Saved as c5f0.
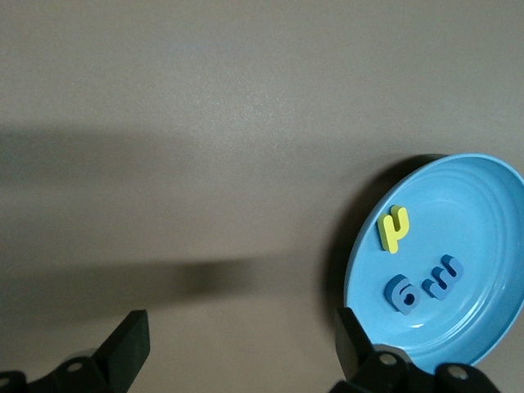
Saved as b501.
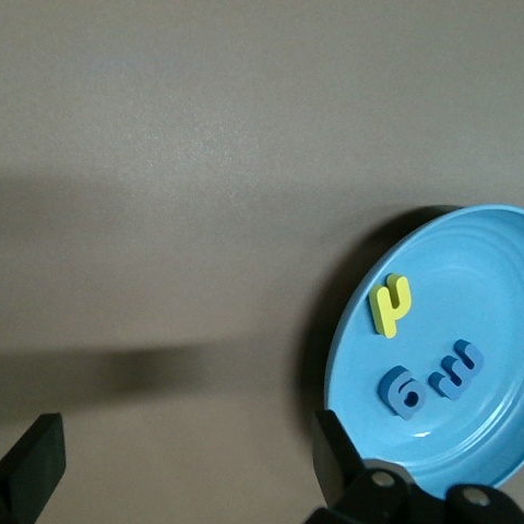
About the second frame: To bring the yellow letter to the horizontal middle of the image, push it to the left.
